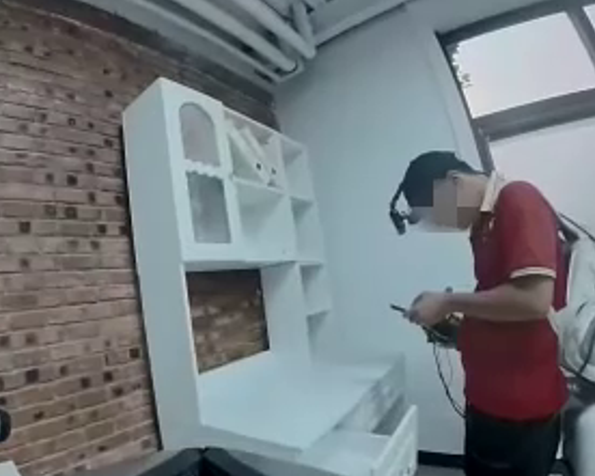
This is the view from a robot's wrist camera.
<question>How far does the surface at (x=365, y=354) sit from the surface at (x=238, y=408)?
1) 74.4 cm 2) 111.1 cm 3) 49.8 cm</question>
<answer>2</answer>
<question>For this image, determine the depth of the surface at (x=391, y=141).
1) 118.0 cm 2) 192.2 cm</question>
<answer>2</answer>
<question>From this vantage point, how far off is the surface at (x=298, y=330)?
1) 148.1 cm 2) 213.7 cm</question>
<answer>1</answer>
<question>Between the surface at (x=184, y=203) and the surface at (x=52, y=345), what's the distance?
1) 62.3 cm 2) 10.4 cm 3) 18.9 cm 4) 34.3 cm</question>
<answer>1</answer>
